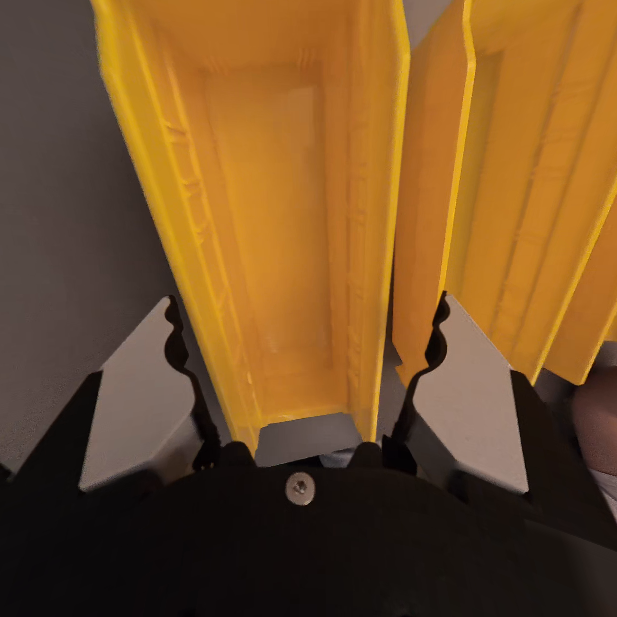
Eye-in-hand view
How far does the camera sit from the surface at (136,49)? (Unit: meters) About 0.097 m
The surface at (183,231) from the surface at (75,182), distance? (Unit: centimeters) About 16.0 cm
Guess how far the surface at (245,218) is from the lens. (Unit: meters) About 0.212 m
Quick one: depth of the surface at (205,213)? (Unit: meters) About 0.151 m
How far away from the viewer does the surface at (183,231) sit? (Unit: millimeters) About 124 mm
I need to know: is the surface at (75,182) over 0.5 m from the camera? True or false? False
